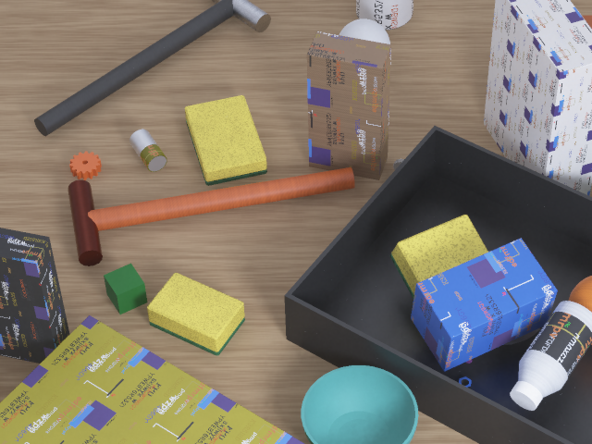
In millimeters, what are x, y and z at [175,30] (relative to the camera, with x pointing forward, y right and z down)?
(1994, -153, -243)

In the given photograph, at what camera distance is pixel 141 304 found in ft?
5.672

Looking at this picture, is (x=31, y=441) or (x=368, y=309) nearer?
(x=31, y=441)

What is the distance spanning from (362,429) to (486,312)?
0.175 meters

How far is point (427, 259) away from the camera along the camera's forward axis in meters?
1.670

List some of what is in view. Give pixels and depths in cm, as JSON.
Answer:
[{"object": "box", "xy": [482, 303], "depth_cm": 159.5}, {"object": "sponge", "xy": [196, 314], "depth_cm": 167.9}]

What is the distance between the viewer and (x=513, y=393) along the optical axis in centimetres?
157.5

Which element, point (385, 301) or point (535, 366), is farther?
point (385, 301)

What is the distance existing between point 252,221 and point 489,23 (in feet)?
1.475

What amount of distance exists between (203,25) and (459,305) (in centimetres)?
60.0

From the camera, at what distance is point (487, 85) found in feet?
6.394

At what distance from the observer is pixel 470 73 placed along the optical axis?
196.4 cm

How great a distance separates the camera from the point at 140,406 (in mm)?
1571

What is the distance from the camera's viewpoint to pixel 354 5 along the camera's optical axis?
6.741 ft

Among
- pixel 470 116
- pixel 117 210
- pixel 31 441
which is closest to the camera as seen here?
pixel 31 441

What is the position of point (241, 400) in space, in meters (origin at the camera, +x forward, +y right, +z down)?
(1.642, -0.056, 0.187)

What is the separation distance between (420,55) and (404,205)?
26.0 cm

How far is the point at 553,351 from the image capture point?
1.575 meters
